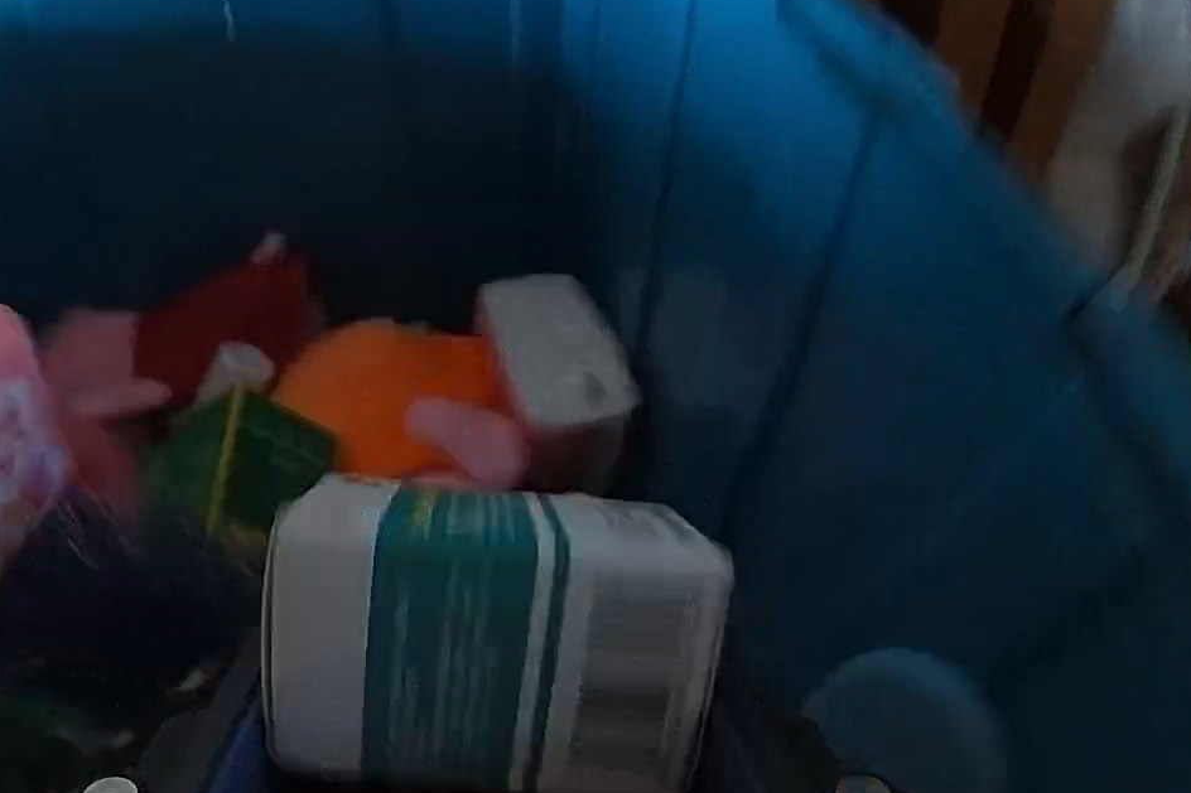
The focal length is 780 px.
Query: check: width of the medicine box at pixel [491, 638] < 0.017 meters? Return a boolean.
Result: False
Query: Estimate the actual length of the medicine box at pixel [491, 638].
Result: Around 6.0 centimeters long.
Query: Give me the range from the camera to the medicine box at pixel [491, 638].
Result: Its depth is about 9.5 centimeters.
